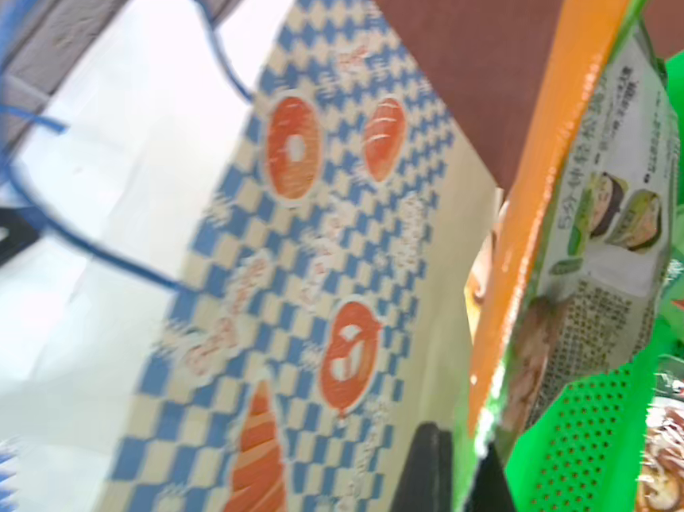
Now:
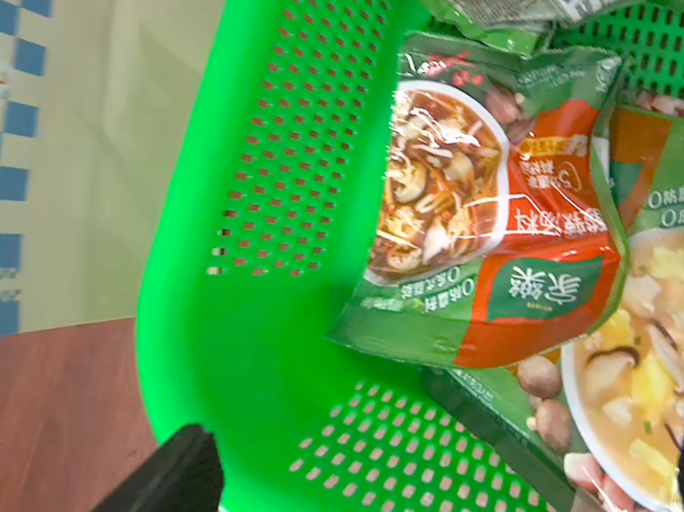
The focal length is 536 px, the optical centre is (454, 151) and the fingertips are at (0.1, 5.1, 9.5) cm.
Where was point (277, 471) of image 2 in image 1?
out of view
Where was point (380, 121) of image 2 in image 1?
[635, 425]
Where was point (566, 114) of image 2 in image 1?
out of view
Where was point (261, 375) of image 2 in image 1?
out of view
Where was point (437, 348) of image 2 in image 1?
out of view
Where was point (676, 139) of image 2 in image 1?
out of view
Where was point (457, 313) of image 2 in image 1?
out of view
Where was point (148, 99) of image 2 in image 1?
[435, 409]
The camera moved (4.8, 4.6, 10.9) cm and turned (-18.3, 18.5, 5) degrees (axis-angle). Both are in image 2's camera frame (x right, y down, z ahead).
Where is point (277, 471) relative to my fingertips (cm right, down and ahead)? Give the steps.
Same point in image 1: out of view, so can't triangulate
Depth by eye ≈ 19.3 cm
Right of the camera ≈ -6.4 cm
Down from the camera ≈ 10.8 cm
Offset = (right, down, depth) - fingertips = (-6.4, 10.8, 19.3) - (0.1, 5.1, 9.5) = (-6.5, 5.7, 9.8) cm
Between the fingers? no
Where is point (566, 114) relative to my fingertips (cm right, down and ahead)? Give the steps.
Same point in image 1: out of view, so can't triangulate
Depth by eye ≈ 22.9 cm
Right of the camera = (x - centre x) · depth / focal length = (566 - 454) · 22.9 / 536 = 4.8 cm
Down from the camera = (y - centre y) · depth / focal length = (114 - 151) · 22.9 / 536 = -1.6 cm
Offset = (right, down, depth) - fingertips = (4.8, -1.6, 22.9) - (0.1, 5.1, 9.5) = (4.7, -6.7, 13.4) cm
Between the fingers? no
